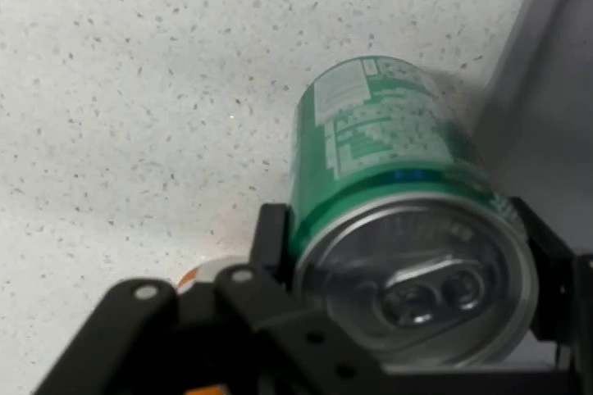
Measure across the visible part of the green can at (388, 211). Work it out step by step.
True span ~ 5.1 cm
Edges: (291, 216), (511, 206)
Span in the image = sqrt((511 - 291)**2 + (216 - 206)**2) = 220 px
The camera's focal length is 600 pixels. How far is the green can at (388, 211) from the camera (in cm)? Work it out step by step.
Distance from the camera = focal length * true span / span in the image = 600 * 5.1 / 220 = 13.9 cm
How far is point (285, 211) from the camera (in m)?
0.16
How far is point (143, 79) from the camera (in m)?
0.26
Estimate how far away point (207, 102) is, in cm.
26.3
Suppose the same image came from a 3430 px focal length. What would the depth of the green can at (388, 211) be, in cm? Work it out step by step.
Distance from the camera = focal length * true span / span in the image = 3430 * 5.1 / 220 = 79.5 cm
